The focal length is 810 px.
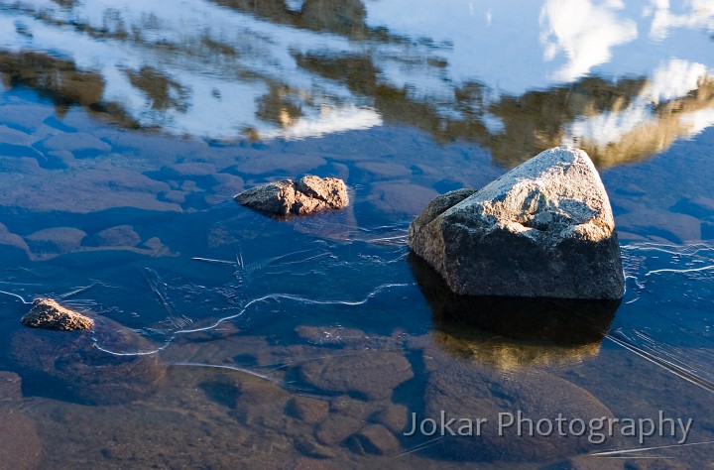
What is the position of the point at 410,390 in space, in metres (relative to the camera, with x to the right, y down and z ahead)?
(0.30, 0.88, 4.60)

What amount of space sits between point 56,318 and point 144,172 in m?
2.64

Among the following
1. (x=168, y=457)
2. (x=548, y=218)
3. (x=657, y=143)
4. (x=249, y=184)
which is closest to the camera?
(x=168, y=457)

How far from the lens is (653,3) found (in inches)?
616

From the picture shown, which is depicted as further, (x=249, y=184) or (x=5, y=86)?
(x=5, y=86)

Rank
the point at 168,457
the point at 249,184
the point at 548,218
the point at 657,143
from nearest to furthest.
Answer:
the point at 168,457 < the point at 548,218 < the point at 249,184 < the point at 657,143

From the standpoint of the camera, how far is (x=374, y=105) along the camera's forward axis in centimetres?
928

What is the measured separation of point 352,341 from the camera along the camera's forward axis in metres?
5.00

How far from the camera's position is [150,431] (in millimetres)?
4160

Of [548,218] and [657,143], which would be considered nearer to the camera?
[548,218]

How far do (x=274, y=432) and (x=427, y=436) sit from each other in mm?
806

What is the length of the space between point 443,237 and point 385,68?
548cm

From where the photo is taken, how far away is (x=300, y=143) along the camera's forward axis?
319 inches

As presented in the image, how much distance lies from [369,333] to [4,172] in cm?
391

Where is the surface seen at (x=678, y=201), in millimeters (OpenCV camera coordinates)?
(2890, -298, 7266)

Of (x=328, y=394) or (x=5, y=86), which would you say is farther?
(x=5, y=86)

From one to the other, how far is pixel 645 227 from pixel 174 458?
4.42m

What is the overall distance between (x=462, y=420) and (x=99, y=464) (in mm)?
1886

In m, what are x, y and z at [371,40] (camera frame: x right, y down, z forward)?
(0.21, -2.87, 11.91)

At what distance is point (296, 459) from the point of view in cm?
405

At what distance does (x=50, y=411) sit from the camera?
427 centimetres

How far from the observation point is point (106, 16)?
12.5 metres

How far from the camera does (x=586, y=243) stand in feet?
17.9
